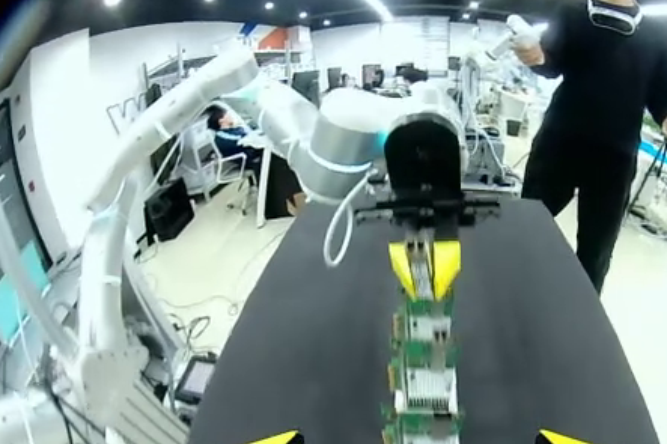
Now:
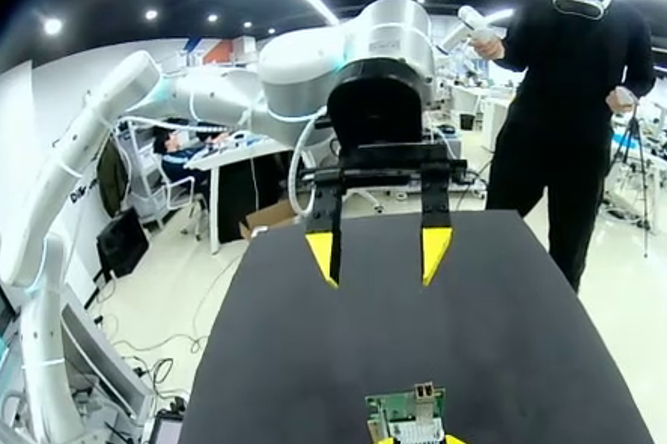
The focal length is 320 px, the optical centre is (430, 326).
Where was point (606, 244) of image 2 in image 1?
[637, 257]
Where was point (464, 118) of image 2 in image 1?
[511, 123]
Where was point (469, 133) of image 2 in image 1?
[514, 138]
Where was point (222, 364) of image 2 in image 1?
[272, 293]
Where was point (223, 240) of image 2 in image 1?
[269, 216]
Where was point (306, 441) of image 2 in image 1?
[338, 350]
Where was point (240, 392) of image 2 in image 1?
[286, 312]
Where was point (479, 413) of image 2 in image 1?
[487, 343]
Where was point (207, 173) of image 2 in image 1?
[259, 151]
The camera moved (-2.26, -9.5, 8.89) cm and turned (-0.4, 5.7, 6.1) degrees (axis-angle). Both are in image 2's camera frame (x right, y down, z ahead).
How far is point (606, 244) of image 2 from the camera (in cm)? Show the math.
Same point in image 1: (637, 257)
Lens distortion: too large to triangulate
Depth ≈ 214.8 cm
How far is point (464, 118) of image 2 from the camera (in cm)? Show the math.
Same point in image 1: (511, 123)
Lens distortion: too large to triangulate
Depth ≈ 433.3 cm
